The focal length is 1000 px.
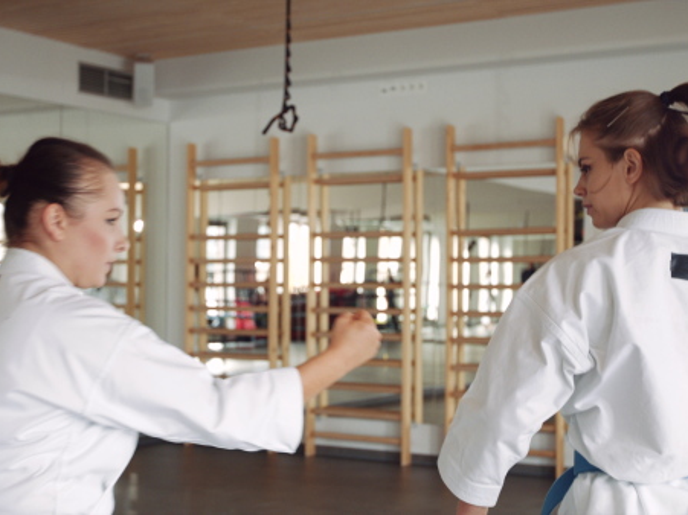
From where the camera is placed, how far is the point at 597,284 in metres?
1.62

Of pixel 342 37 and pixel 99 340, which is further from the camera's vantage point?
pixel 342 37

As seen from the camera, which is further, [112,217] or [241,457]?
[241,457]

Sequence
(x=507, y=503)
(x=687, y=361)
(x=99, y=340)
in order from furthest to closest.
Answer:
(x=507, y=503)
(x=687, y=361)
(x=99, y=340)

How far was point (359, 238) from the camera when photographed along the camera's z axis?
7.19m

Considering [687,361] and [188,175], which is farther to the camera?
[188,175]

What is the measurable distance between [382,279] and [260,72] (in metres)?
1.73

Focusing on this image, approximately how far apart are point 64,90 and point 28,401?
6023mm

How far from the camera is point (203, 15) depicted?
626 centimetres

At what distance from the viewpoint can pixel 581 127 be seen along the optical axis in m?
1.81

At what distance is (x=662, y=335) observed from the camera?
161 cm

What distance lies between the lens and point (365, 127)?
23.5ft

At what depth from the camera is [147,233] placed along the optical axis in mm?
7927

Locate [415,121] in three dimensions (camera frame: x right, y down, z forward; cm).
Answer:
(50, -95, 700)

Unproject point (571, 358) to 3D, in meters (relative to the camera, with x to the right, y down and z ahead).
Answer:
(0.36, 0.16, 1.61)

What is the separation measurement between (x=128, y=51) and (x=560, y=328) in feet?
20.3

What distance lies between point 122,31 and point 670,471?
226 inches

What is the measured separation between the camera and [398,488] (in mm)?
6083

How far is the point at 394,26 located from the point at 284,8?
0.88 m

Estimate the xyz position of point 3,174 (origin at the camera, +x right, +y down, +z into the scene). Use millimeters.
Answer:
(-565, -138, 1634)

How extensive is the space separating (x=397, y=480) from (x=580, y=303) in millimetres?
4902

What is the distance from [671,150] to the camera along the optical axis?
67.5 inches

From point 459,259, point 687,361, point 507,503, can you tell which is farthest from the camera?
point 459,259
